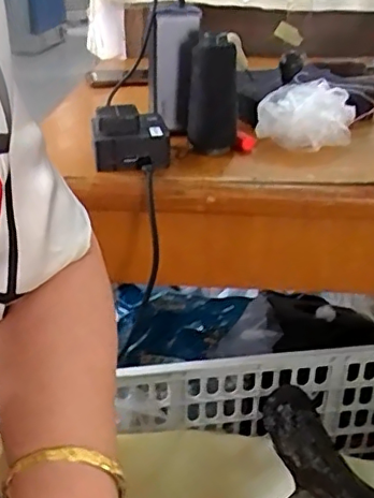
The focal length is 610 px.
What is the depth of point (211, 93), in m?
0.565
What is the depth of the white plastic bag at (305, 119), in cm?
61.4
